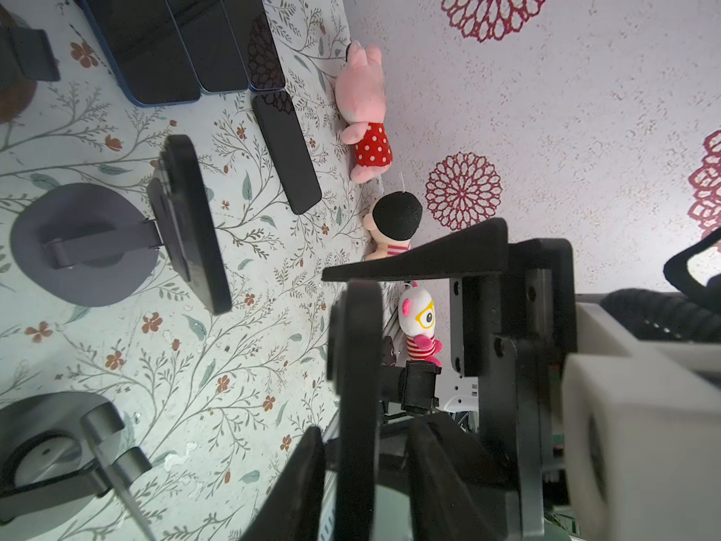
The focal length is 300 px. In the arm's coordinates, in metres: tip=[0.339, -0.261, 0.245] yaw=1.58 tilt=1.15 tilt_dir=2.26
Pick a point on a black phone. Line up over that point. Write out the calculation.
Black phone: at (202, 36)
Spot straight below the gripper: (66, 373)
Gap right in the image ≈ 0.068 m
Gap up in the image ≈ 0.303 m
Image right, in the arm's axes = (cos(yaw), sin(yaw)) = (cos(1.58), sin(1.58)) = (-0.009, 1.000)
Image up, in the arm's axes = (-sin(yaw), cos(yaw)) = (-1.000, -0.009)
Move = gap right × image right + gap up × image up = 0.068 × (-0.009, 1.000) + 0.303 × (-1.000, -0.009) = (-0.304, 0.065) m
Target = tip + move = (0.339, -0.261) + (-0.304, 0.065) = (0.035, -0.196) m
Distance to move = √((-0.304)² + 0.065²) = 0.311 m
Lined up to begin with (within 0.02 m)? 0.311 ≥ 0.02, so no
